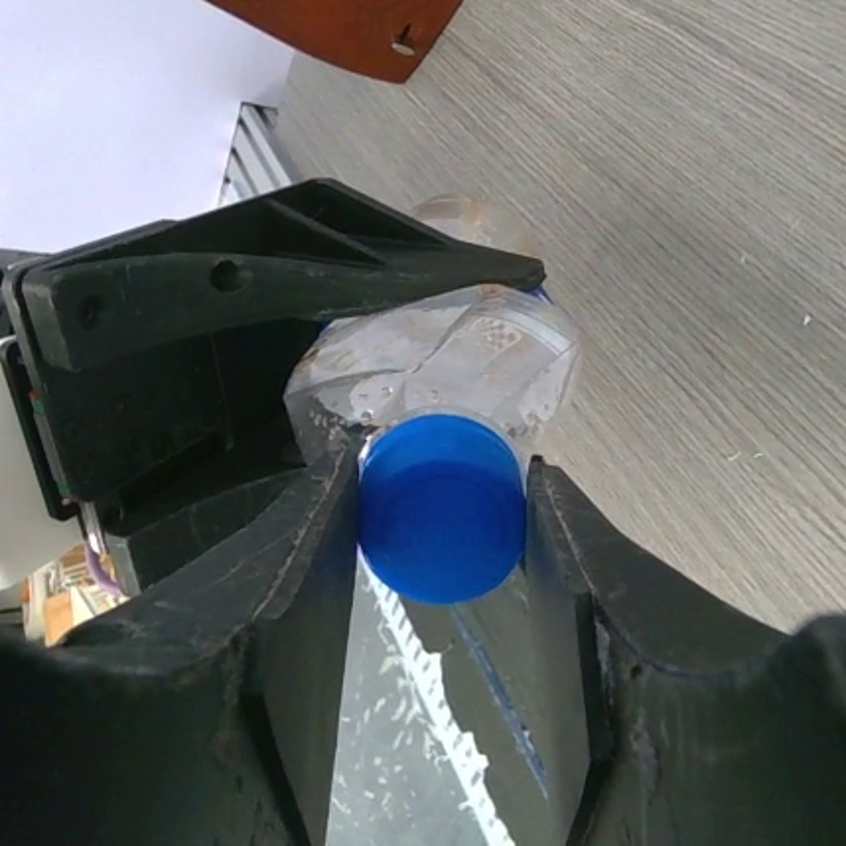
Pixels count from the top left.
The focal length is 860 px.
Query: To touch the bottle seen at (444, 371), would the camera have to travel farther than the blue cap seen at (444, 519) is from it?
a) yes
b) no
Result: a
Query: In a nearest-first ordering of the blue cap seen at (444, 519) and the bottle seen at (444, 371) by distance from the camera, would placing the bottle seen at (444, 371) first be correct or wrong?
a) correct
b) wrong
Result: b
